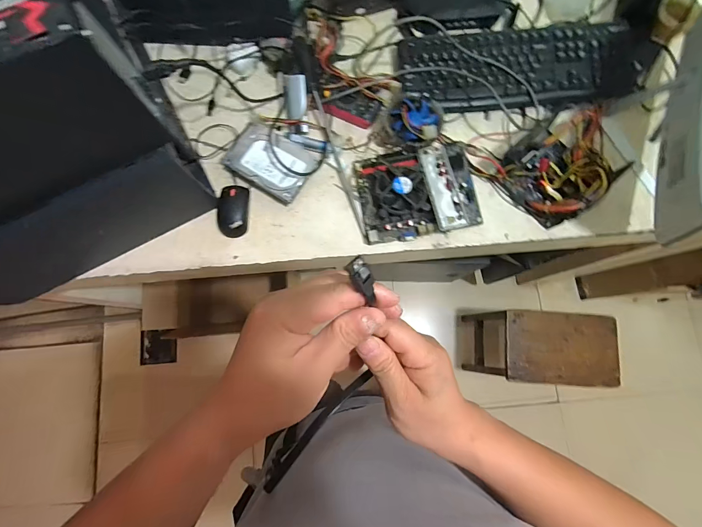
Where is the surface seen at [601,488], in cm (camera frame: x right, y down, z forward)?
(20.4, 18.3, 27.6)

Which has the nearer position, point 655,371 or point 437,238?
point 437,238

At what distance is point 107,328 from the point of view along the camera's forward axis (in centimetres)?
138.3

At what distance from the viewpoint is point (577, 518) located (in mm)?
263

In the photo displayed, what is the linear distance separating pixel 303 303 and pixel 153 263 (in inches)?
20.94

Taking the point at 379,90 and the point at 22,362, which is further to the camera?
the point at 22,362

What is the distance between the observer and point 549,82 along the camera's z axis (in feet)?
2.04

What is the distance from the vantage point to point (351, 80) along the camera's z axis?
63.2 cm

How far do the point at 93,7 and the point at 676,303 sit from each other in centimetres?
181.9

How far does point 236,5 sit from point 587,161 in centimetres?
68.1

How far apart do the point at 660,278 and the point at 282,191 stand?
1132 millimetres

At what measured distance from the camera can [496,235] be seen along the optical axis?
628 millimetres

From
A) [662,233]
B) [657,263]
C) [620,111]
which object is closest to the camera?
[662,233]

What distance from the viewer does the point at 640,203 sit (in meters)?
0.63

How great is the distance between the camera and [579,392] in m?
1.32

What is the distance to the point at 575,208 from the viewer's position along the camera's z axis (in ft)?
1.77

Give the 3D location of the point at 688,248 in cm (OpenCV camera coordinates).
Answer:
(85.1, -3.9, 85.1)

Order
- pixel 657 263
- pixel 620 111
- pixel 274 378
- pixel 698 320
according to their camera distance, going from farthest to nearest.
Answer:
pixel 698 320
pixel 657 263
pixel 620 111
pixel 274 378

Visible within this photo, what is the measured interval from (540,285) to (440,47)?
3.542ft

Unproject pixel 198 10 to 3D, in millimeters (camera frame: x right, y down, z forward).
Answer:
(-265, -440, 589)

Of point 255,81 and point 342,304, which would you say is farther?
point 255,81

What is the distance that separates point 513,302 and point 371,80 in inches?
43.70

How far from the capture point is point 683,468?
4.242 feet
